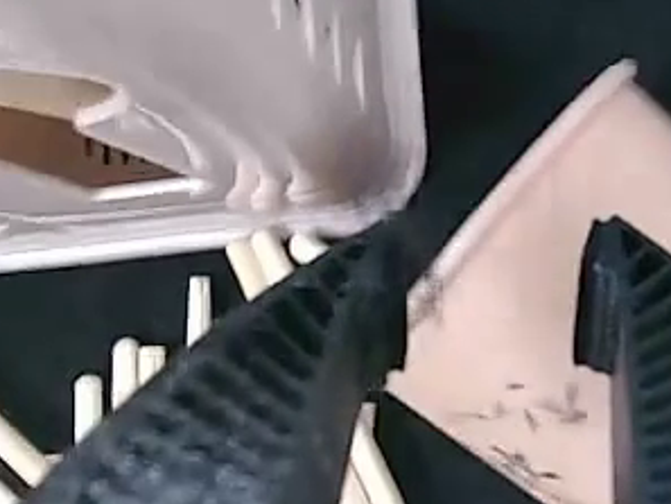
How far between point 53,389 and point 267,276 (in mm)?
58

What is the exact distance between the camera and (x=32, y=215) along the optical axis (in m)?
0.208

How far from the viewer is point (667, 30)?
211mm

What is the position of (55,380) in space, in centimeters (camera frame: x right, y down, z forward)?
(-6.2, 2.8, 24.8)

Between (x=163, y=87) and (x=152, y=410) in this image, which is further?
(x=163, y=87)

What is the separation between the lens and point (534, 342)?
0.502 ft

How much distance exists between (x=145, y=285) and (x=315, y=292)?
12.7 cm

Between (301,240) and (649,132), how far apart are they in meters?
0.090

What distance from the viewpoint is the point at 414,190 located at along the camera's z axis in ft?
0.741

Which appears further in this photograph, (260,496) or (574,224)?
(574,224)

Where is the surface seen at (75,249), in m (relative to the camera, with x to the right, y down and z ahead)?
(-0.059, -0.001, 0.246)

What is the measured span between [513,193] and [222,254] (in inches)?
4.00

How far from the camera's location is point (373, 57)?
21.1 cm

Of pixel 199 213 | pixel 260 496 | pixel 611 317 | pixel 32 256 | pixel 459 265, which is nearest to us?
pixel 260 496

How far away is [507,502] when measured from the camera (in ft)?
0.702

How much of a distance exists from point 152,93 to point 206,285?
0.111m

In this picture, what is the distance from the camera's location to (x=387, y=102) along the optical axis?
22.1 centimetres

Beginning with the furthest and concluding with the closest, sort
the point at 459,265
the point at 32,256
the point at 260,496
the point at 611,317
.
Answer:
the point at 32,256 → the point at 459,265 → the point at 611,317 → the point at 260,496

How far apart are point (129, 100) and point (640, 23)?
127 millimetres

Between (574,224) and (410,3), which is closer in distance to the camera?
(574,224)

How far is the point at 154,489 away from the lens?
9.6cm

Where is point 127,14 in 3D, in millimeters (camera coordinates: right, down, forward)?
(-23, -26, 113)

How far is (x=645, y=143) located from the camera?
15.9 cm
